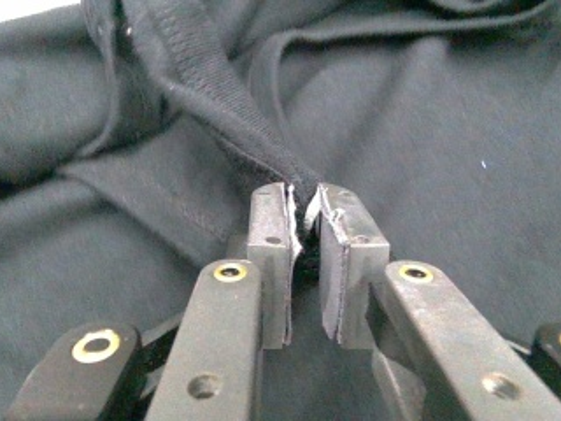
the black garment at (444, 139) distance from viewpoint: 16.5cm
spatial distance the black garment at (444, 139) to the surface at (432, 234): 4.7cm
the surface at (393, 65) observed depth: 18.0cm
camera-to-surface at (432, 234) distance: 14.2cm
